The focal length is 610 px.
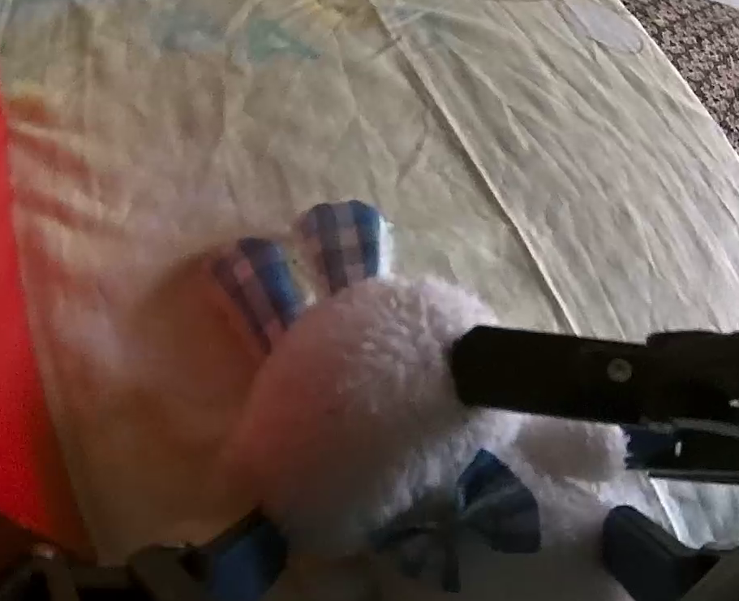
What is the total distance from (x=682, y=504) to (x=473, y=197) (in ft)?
0.49

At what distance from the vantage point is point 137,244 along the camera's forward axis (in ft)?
0.65

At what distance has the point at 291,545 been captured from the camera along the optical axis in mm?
126

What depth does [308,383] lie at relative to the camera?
125 mm

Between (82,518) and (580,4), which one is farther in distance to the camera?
(580,4)

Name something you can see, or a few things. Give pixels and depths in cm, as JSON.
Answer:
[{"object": "white plush bunny", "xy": [385, 412], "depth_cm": 12.0}]

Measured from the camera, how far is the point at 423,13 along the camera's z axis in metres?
0.31

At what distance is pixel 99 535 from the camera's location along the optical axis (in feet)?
0.49

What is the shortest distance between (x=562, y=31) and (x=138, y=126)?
0.26m

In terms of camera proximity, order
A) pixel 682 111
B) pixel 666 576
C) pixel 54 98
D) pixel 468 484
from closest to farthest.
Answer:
pixel 666 576
pixel 468 484
pixel 54 98
pixel 682 111

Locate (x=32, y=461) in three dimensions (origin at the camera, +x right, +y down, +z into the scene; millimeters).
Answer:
(-81, 35, 123)

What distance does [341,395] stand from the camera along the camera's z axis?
0.12 meters

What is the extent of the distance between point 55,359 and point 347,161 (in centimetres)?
13.3

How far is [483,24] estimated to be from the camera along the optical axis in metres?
0.32

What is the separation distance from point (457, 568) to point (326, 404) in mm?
47

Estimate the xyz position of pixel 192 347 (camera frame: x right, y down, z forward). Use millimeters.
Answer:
(-56, 14, 185)

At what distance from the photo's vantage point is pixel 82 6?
0.841 feet

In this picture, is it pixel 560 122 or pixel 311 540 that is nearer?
pixel 311 540
